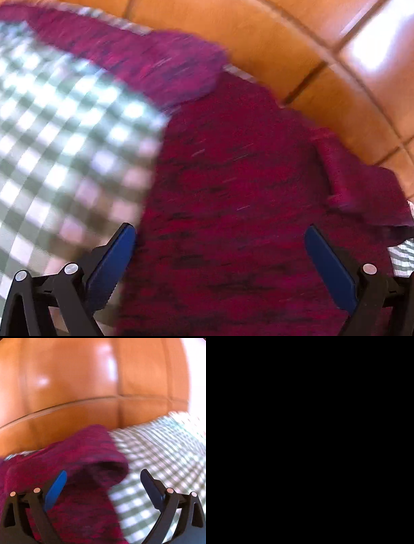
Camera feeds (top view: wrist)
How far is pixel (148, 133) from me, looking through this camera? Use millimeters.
Roughly 198 millimeters.
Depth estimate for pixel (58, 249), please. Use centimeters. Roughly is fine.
About 10 centimeters from the camera.
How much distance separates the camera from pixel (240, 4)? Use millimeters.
295 millimeters from the camera.
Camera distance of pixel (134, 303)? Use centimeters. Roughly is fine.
I'd say 11 centimeters.
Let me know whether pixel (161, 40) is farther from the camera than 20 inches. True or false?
False
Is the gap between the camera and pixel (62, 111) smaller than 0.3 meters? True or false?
True
